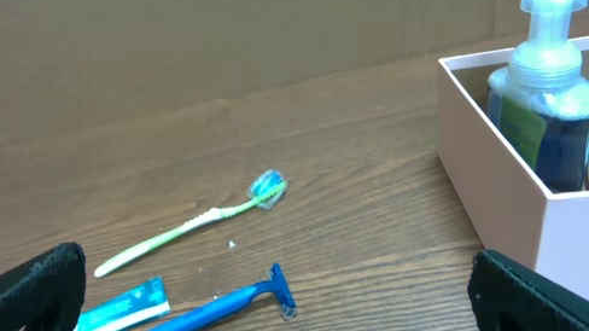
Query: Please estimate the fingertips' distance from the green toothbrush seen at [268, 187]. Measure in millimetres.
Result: 292 mm
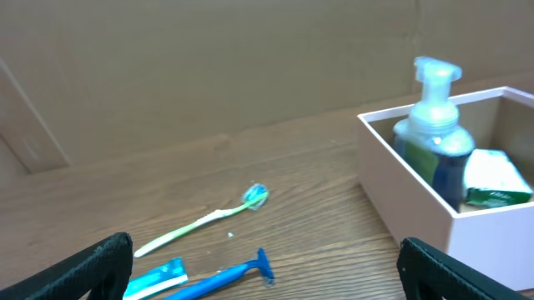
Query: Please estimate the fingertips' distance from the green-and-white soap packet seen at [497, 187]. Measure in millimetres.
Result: 305 mm
